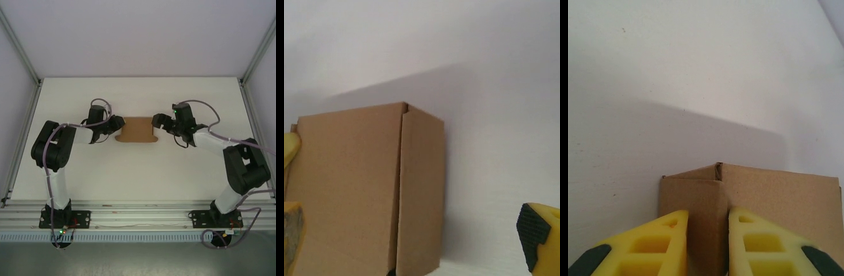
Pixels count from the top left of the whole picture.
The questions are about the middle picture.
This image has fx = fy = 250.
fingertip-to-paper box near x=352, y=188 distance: 3 inches.
